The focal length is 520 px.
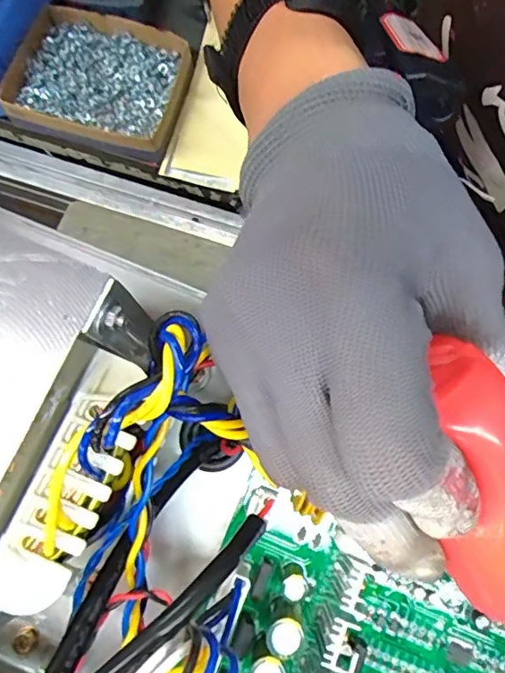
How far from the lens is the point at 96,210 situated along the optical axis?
0.588 meters

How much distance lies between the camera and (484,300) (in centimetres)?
13.6

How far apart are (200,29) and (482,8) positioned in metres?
0.504

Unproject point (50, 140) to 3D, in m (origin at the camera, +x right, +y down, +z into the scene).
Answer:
(-0.229, -0.224, 0.599)

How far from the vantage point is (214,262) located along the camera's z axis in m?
0.574

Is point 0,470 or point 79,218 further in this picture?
point 79,218

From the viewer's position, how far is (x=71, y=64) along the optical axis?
578 millimetres

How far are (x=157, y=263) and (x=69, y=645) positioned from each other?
0.453 m

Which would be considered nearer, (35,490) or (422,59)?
(35,490)

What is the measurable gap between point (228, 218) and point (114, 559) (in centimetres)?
44.9

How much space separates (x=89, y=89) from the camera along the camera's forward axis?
57.8 centimetres

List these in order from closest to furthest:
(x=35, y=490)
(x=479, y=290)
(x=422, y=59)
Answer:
(x=479, y=290)
(x=35, y=490)
(x=422, y=59)

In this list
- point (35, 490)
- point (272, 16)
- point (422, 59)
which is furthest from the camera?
point (422, 59)

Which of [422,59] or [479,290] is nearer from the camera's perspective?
[479,290]

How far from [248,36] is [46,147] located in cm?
49.6

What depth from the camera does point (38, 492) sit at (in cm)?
15.6

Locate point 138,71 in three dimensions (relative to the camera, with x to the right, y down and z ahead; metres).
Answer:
(-0.128, -0.298, 0.579)

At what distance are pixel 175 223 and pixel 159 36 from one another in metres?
0.206

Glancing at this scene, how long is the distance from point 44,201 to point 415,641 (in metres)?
0.605

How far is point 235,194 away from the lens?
1.869 ft

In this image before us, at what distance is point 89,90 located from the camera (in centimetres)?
57.8

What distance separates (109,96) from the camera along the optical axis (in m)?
0.582

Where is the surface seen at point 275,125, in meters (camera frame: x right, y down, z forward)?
(0.007, -0.065, 0.157)
